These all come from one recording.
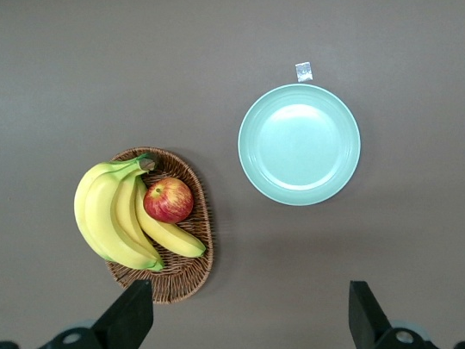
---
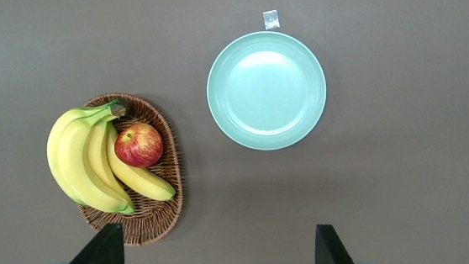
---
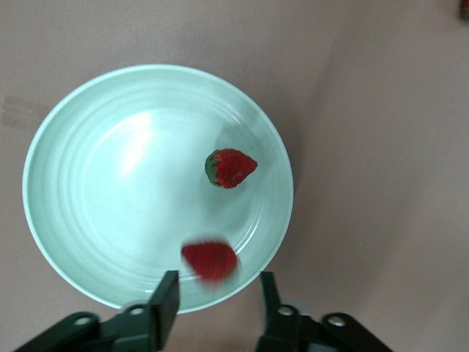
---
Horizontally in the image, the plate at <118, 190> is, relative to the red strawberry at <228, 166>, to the left.
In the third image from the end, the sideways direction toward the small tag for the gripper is right.
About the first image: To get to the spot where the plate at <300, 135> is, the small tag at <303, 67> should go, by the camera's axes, 0.5 centimetres left, 11.1 centimetres down and 0.8 centimetres forward.
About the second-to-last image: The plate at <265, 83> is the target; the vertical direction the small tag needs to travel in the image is down.
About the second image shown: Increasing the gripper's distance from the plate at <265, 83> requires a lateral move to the left.
